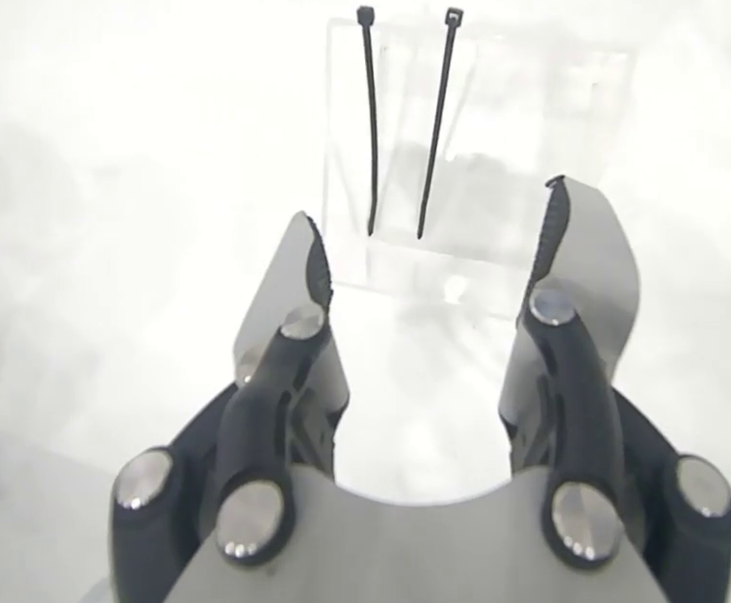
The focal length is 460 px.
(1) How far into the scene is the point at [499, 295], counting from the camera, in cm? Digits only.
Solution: 18.6
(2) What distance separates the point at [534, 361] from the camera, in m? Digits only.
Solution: 0.069
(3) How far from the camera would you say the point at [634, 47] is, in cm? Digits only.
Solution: 12.3
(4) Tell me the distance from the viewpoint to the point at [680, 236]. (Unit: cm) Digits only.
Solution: 14.7
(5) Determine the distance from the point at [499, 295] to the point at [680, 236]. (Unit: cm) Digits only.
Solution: 7.5
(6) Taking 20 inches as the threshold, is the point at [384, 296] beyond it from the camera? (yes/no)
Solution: No.
